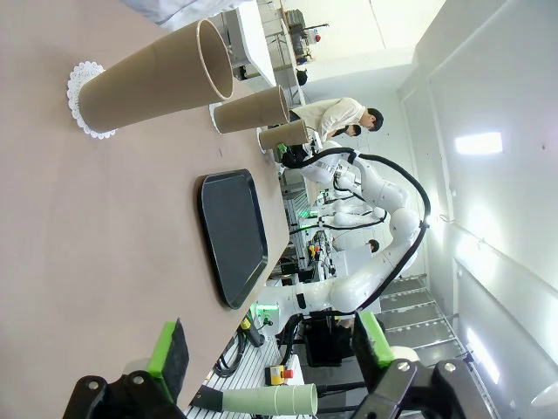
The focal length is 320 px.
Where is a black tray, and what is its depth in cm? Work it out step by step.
Location: (227, 202)
Edge pixels: (221, 174), (247, 294)
Size in the image = √((247 - 221)² + (294 - 174)²) = 123 px
Physical size ≈ 27.3 cm
Distance from the camera = focal length × physical size / size in the image = 320 × 27.3 / 123 = 71.0 cm
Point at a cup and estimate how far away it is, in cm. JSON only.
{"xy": [180, 73], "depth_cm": 24.7}
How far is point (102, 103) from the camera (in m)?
0.276
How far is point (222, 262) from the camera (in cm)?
60.6
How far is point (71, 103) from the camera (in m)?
0.270
